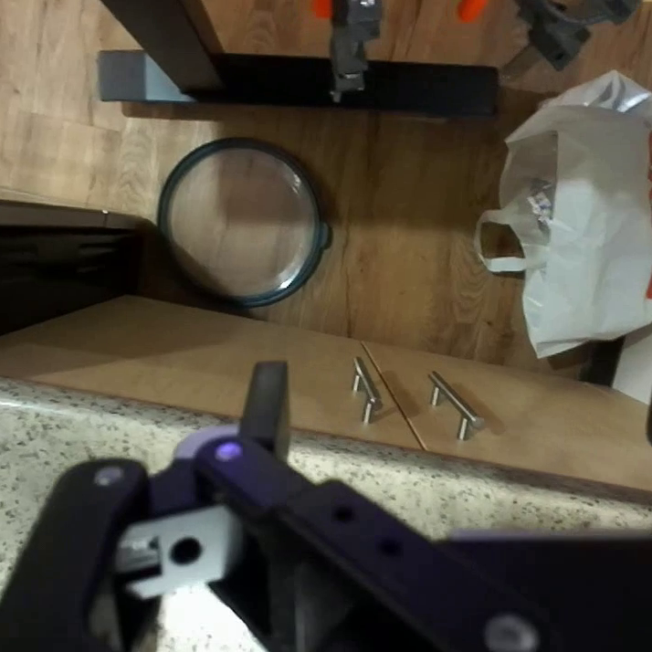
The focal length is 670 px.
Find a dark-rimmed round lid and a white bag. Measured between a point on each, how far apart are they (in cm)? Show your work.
Dark-rimmed round lid: at (242, 223), depth ≈ 126.4 cm
White bag: at (604, 223), depth ≈ 102.4 cm
Offset across the image ≈ 59.3 cm
Depth offset = 126.4 - 102.4 = 24.0 cm
Straight-line distance = √(offset across the image² + depth offset²) = √(59.3² + 24.0²) = 64.0 cm
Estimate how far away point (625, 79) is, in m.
1.10
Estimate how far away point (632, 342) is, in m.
1.24
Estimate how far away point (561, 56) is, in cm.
55.4
